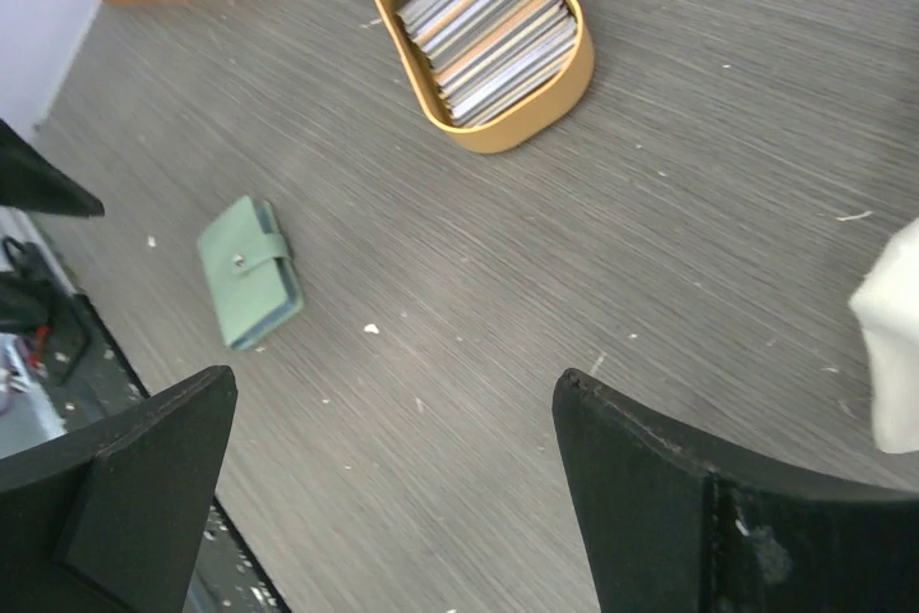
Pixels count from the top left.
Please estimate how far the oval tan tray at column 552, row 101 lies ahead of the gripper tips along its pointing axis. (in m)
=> 0.210 m
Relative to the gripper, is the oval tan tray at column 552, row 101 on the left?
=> no
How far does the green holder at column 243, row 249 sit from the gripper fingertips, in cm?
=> 31.7 cm
